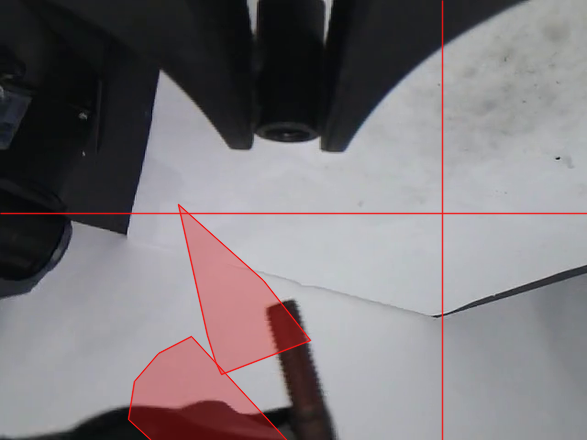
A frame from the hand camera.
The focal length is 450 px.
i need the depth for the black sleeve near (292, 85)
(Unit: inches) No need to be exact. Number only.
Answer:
4
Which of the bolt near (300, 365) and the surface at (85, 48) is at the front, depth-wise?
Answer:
bolt near (300, 365)
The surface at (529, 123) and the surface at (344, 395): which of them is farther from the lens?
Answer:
surface at (344, 395)
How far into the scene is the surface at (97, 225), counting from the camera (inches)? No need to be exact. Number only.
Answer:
28
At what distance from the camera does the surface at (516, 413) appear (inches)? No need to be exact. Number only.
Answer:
36
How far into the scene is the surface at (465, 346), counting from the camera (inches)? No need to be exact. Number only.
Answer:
37
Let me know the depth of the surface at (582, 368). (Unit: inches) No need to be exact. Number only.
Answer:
41
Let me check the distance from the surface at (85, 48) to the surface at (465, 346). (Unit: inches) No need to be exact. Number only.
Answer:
34
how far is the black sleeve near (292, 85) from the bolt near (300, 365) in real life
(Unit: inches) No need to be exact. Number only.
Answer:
3
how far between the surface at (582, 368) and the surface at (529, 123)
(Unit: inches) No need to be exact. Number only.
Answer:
35
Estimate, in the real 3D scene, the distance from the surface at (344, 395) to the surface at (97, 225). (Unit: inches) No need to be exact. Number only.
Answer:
19
